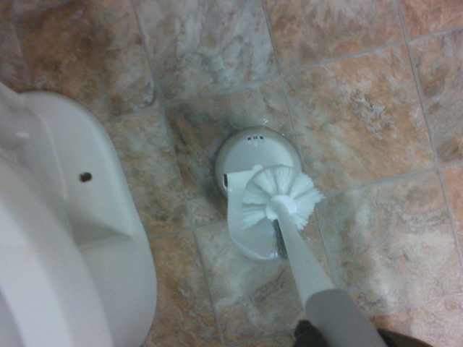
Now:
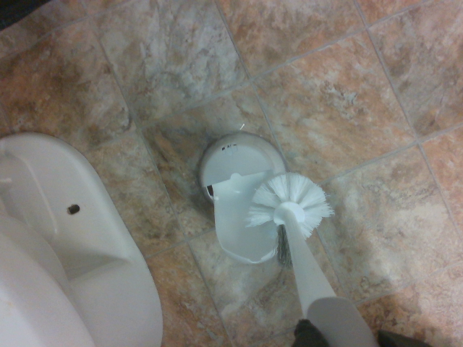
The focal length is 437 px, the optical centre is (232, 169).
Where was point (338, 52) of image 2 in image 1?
[375, 63]
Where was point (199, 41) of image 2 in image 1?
[236, 26]
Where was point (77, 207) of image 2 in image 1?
[89, 175]
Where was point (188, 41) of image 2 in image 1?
[224, 24]
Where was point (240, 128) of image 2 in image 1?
[263, 123]
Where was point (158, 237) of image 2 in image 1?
[164, 219]
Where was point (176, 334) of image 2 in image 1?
[165, 318]
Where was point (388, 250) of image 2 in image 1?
[390, 269]
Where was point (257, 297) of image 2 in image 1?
[253, 295]
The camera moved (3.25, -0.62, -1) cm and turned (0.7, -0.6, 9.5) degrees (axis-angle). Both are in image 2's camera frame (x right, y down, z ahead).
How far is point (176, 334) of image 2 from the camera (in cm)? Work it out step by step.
In image 1: (165, 318)
Lens distortion: small
Without the rotation = (165, 318) rotated by (-0.7, 0.6, -9.5) degrees = (195, 332)
Shift in x = 195 - 176 = 19 px
Pixels from centre = 195 - 232 = -37 px
Depth = (focal length * move right - pixels from centre * move ahead) / shift = (437 * 3.25 - (-37) * (-1)) / 19 = (1420.25 - 37) / 19 = 1383.25 / 19 = 72.8 cm
